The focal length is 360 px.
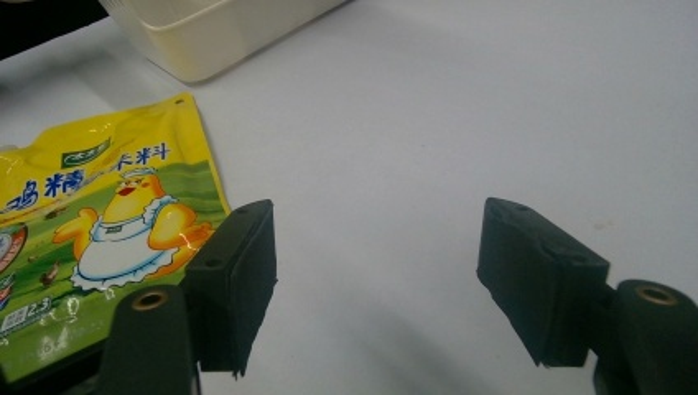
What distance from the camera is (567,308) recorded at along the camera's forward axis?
68 mm

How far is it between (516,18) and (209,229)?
0.904 feet

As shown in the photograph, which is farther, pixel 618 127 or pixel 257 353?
pixel 618 127

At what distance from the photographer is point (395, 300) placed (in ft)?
0.476

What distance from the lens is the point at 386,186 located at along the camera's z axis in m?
0.187

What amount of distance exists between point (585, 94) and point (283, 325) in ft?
0.689

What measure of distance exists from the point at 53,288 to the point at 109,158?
3.72 inches

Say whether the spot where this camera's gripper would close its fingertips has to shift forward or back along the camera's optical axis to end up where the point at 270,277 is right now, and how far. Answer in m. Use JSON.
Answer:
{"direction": "back", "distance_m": 0.020}

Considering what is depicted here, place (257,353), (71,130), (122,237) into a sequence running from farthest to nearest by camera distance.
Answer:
(71,130), (122,237), (257,353)

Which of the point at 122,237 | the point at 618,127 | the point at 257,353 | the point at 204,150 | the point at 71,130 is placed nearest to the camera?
the point at 257,353

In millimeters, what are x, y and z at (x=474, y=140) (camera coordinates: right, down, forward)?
(70, -31, 199)

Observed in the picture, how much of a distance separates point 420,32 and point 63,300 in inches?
11.39

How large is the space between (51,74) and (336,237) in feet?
1.232

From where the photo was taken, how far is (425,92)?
23.6 centimetres

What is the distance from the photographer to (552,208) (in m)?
0.162

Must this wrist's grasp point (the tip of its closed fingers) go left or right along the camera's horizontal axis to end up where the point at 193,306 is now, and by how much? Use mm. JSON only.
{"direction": "left", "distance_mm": 38}

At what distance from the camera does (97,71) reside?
34.5 centimetres

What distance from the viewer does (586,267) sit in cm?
6.5

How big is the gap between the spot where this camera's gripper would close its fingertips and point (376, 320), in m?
0.051

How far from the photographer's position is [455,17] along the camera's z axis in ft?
0.981

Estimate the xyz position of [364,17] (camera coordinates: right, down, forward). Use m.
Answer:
(0.015, -0.165, 0.328)

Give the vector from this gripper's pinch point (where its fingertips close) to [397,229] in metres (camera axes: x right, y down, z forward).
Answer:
(0.014, 0.009, 0.056)

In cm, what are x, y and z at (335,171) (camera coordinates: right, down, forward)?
(-0.7, -1.4, 20.1)

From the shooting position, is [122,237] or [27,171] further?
[27,171]

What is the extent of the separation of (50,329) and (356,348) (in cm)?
11.7

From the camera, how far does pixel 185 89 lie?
0.959ft

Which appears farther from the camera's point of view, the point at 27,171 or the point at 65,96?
the point at 65,96
